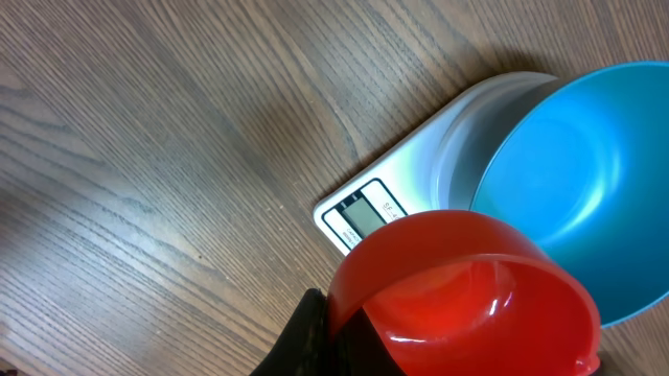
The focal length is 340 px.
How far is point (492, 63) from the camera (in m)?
0.260
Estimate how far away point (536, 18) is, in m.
0.254
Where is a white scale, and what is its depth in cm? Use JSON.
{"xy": [423, 177], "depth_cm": 25.7}
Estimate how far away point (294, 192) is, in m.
0.274
